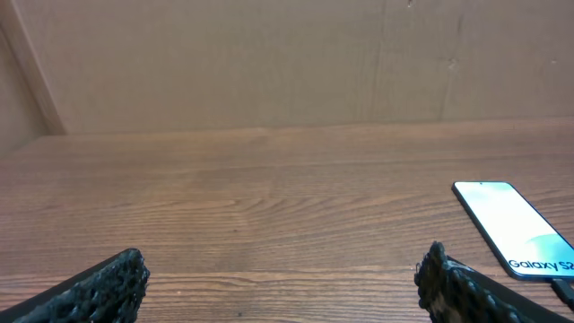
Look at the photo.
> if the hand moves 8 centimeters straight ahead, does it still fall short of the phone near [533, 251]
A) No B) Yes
B
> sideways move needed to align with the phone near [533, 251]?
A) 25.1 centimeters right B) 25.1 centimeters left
A
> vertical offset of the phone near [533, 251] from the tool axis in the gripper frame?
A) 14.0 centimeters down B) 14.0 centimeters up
A
